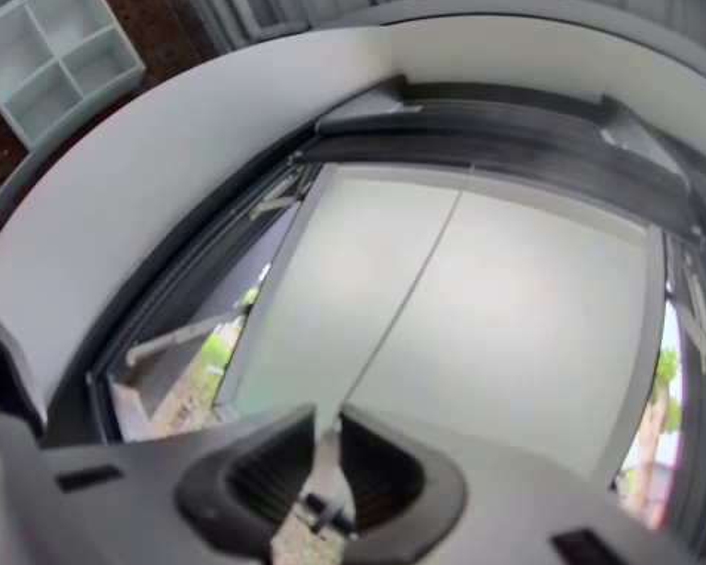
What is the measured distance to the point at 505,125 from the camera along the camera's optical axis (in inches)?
12.98

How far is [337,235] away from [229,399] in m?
0.521

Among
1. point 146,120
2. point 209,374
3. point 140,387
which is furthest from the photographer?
point 209,374

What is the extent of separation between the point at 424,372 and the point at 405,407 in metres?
0.070

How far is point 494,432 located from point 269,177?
25.79 inches

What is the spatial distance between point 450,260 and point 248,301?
18.52 inches

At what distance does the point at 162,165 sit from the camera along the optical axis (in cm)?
31.4

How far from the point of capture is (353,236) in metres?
0.522

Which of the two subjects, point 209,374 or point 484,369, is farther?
point 209,374

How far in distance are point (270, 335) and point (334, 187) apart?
1.425 ft

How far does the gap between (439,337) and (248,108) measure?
64.1 cm

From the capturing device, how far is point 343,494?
317 millimetres

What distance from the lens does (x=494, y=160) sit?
38.3cm

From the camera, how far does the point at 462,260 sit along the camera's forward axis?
41.1 cm

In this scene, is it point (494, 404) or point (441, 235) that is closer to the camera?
point (494, 404)

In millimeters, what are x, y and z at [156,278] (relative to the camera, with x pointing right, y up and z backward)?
(-365, 14, -327)

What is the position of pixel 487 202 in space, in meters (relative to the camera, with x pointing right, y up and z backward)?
(0.277, 0.165, -0.423)

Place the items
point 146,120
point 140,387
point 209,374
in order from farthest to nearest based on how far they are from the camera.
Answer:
point 209,374 → point 140,387 → point 146,120

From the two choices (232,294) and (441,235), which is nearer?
(441,235)

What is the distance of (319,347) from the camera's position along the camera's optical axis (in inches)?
18.16

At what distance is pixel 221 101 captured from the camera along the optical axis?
36.2cm

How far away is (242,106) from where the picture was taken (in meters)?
0.405

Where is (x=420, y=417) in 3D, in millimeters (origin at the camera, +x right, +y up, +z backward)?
(122, -232, -348)
